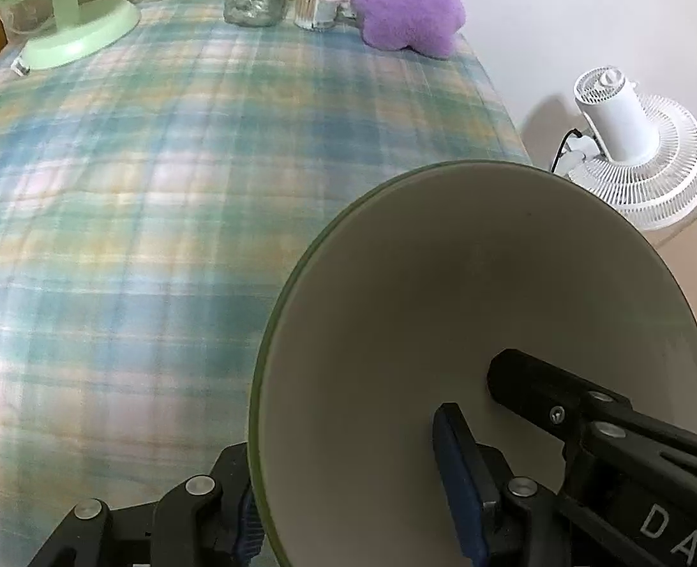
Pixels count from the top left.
Query: How much is the distance from point 162,18 to point 232,422? In inches, please.
Result: 19.5
Query: What's the front-to-back distance from point 146,112 to point 525,25, relative to the camera? In inches, please.
Result: 7.8
Query: quick check: point 326,5 or point 136,128 closer to cam?
Result: point 136,128
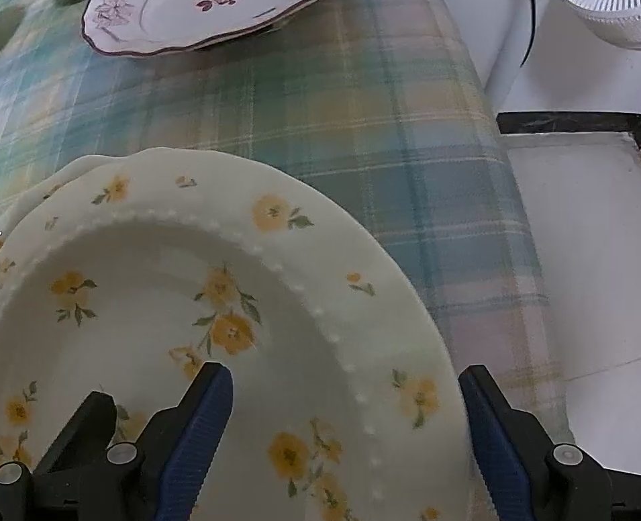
Query: How much is the distance from point 543,149 to point 568,167? In inches, please.
Result: 3.3
Query: What's the front-to-back distance from point 498,423 to point 507,178, relative to the camera? In inches, please.
Result: 3.2
Query: quick check: point 627,339 or point 169,326 closer to cam?
Result: point 169,326
